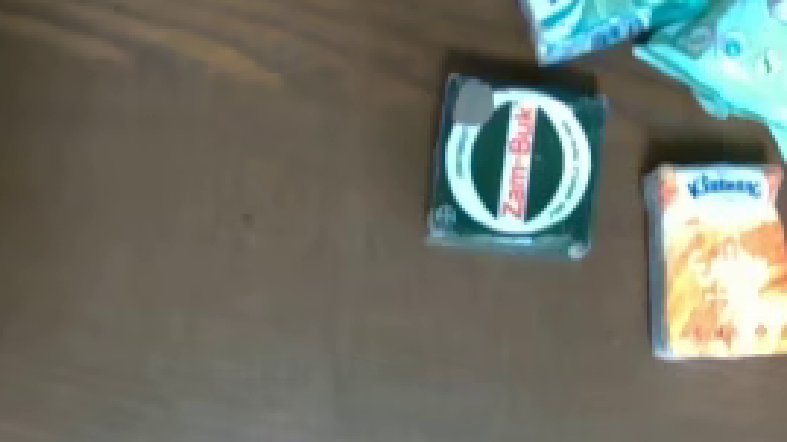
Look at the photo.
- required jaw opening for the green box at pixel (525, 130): 6 cm
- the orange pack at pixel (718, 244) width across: 5 cm
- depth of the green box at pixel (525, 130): 36 cm
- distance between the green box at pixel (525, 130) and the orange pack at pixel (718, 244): 8 cm
